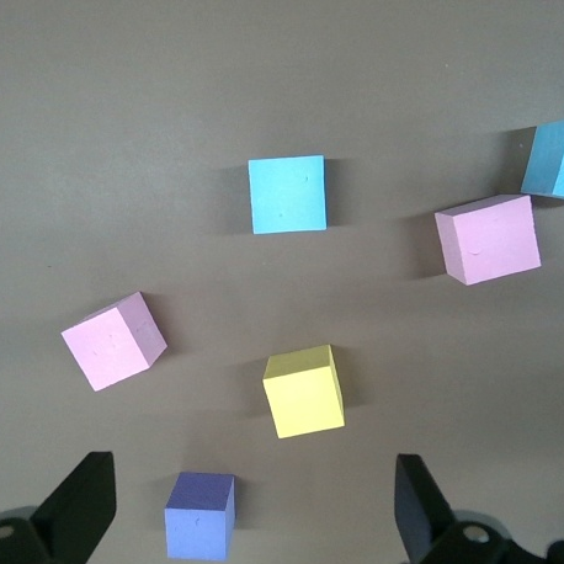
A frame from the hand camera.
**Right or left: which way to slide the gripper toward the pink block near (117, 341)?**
Left.

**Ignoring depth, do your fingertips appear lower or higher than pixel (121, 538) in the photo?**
Higher.

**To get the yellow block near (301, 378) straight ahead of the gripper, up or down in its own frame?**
Down.

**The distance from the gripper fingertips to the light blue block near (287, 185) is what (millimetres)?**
272 mm.

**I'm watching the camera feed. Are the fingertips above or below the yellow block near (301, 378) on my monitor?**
Below.

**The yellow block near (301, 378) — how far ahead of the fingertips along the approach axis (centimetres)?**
25.8 cm.

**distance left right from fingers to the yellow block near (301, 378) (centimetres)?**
Right by 2.4 cm.

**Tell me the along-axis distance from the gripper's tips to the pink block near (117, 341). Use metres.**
0.264 m.

